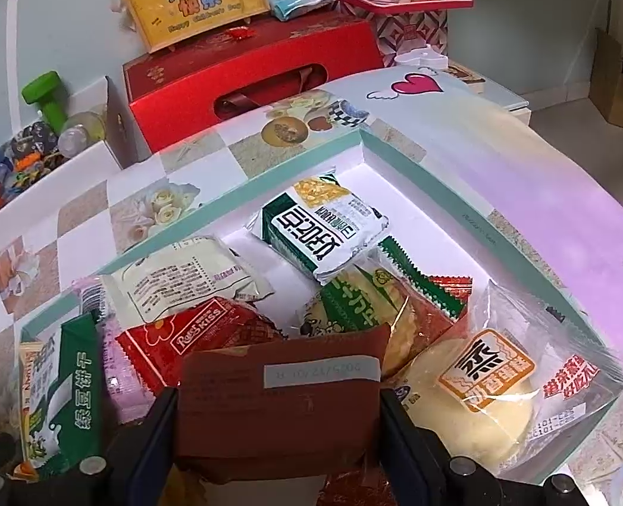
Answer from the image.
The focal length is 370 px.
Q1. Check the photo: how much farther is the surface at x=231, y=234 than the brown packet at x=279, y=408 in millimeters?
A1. 147 mm

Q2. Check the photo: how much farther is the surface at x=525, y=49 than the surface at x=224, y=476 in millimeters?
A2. 775 mm

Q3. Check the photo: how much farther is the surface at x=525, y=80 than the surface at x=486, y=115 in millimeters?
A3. 666 mm

